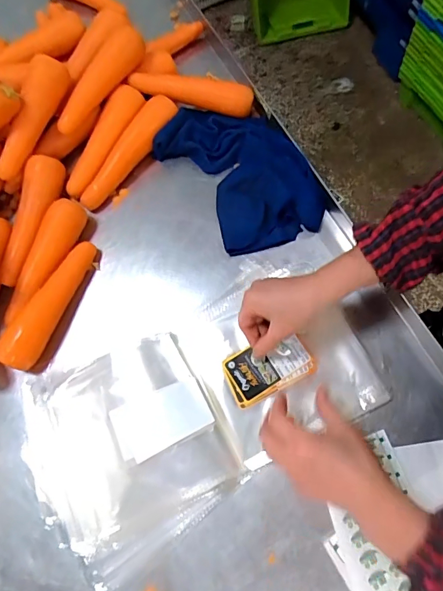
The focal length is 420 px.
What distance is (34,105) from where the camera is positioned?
0.614m

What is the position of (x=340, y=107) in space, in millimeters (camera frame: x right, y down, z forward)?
(592, -909, 1969)

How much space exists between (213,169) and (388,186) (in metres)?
1.295

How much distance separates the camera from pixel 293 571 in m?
0.462

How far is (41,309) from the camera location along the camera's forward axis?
0.579 metres

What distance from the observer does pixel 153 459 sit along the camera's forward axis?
1.578 ft

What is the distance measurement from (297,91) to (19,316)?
193.1 centimetres

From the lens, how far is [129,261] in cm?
61.8

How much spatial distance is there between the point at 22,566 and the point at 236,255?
453 millimetres

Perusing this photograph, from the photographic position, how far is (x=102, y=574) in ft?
1.594

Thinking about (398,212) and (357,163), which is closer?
(398,212)

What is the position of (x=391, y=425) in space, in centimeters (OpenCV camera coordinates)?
(21.0, 15.8, 48.5)

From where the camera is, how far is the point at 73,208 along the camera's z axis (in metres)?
0.624

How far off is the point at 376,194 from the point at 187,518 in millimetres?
1528

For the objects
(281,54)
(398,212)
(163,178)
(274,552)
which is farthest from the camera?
(281,54)

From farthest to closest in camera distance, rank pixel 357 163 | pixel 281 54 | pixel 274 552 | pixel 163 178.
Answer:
pixel 281 54, pixel 357 163, pixel 163 178, pixel 274 552

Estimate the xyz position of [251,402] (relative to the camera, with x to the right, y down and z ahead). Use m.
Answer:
(0.041, 0.131, 0.512)

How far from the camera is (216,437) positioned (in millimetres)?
498

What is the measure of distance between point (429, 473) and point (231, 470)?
0.760 ft

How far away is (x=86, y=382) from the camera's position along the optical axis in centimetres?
54.1

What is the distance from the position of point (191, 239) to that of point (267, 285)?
0.578 feet

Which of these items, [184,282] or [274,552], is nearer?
[274,552]

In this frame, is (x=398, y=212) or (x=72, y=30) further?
(x=72, y=30)
